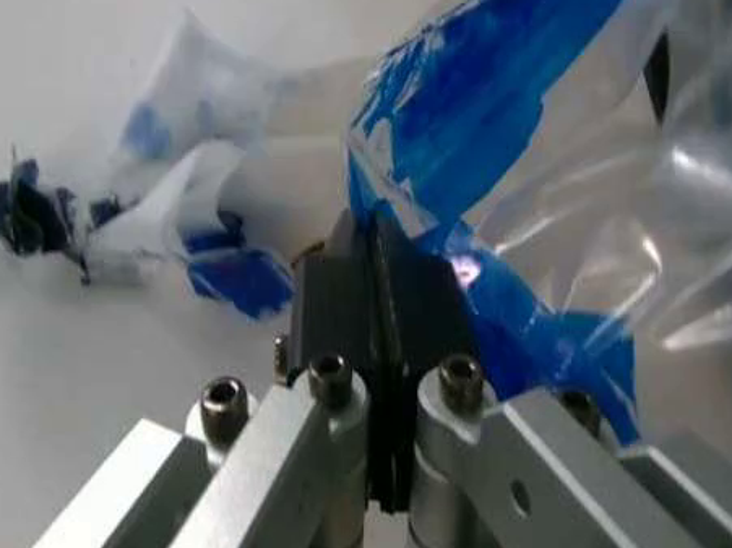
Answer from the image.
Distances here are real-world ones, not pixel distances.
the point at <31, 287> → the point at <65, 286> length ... 0.02 metres
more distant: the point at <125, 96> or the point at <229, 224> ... the point at <125, 96>
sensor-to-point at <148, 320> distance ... 0.36 metres
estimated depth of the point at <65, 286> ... 0.35 metres
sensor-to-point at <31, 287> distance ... 0.35 metres
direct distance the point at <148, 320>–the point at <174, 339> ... 0.02 metres
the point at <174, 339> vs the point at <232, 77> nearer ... the point at <232, 77>
